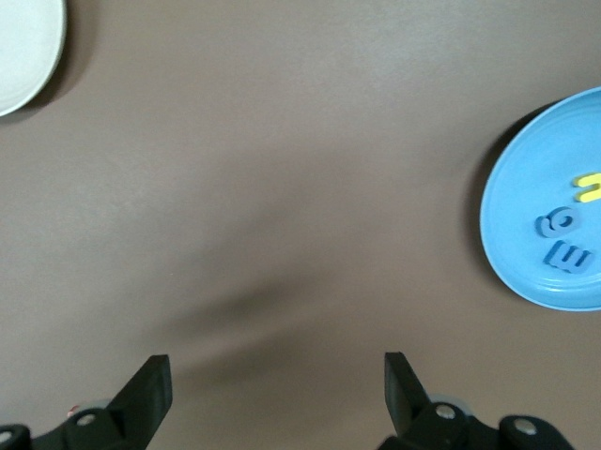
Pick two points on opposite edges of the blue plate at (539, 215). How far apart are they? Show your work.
Actual span ≈ 17.1 cm
Opposite edges: (540, 114), (540, 304)
Span in pixels = 304 − 114 = 190 px
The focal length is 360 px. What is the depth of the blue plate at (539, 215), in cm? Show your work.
Depth = focal length × actual span ÷ span in pixels = 360 × 17.1 ÷ 190 = 32.4 cm
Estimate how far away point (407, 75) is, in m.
0.30
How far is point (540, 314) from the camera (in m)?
0.36
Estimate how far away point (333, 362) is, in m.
0.39
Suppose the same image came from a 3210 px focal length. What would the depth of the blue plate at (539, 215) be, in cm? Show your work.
Depth = focal length × actual span ÷ span in pixels = 3210 × 17.1 ÷ 190 = 288.9 cm
